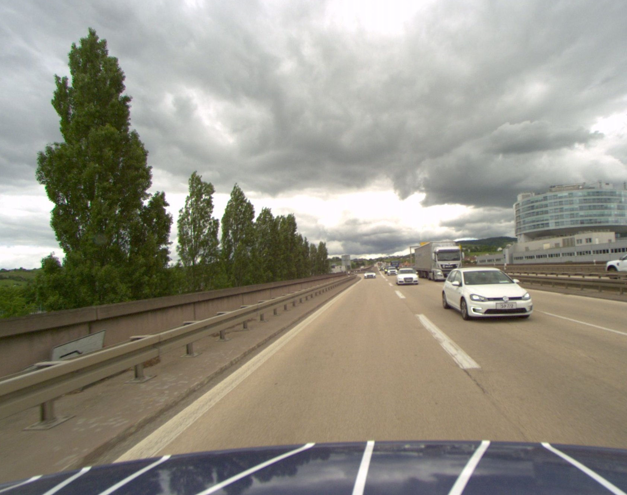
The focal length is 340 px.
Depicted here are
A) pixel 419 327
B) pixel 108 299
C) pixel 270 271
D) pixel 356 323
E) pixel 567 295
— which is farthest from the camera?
pixel 270 271

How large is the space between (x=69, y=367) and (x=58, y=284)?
18.4 meters

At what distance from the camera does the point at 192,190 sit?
1323 inches

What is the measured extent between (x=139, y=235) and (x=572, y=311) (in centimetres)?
2242

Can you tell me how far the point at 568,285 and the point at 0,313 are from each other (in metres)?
97.2

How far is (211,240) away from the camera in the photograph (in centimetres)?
3289

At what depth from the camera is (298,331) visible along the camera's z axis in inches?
372

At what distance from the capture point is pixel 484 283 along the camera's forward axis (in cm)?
1004

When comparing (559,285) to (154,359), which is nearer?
(154,359)

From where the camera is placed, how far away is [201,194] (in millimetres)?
33498

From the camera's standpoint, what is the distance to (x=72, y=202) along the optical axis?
2250cm

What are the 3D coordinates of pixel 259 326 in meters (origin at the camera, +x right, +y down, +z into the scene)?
(-1.48, 2.31, 10.17)

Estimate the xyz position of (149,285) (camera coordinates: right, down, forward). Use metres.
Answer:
(-9.14, 2.30, 21.46)

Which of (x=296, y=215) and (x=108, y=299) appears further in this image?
(x=296, y=215)

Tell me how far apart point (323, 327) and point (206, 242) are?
2429 cm

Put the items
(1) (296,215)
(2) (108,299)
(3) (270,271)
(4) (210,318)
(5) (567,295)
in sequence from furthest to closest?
1. (1) (296,215)
2. (3) (270,271)
3. (2) (108,299)
4. (5) (567,295)
5. (4) (210,318)

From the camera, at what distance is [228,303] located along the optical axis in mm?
10510

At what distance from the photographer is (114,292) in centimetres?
2080

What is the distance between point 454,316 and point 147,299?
18.4 meters

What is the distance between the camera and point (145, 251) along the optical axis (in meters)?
21.9

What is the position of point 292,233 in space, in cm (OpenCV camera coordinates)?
(-347, -275, 7160)

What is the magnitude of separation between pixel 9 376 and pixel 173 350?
1703 mm
